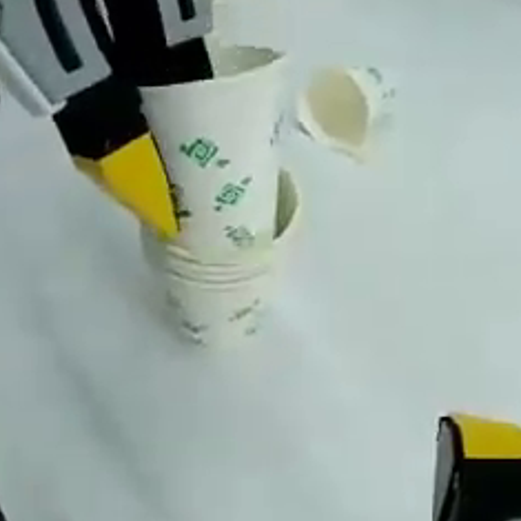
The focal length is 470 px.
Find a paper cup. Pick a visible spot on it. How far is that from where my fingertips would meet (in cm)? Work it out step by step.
Where the fingertips would meet: pixel (242, 384), depth ≈ 12.8 cm
Paper cup: pixel (213, 125), depth ≈ 16.2 cm
Forward = object depth - fingertip depth = 16.2 - 12.8 = 3.4 cm
Right of the fingertips ≈ -0.8 cm
Down from the fingertips ≈ -8.0 cm
Distance = √(forward² + right² + down²) = √(3.4² + (-0.8)² + (-8.0)²) = 8.7 cm
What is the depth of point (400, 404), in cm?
23.2
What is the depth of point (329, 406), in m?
0.235
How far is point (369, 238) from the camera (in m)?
0.325
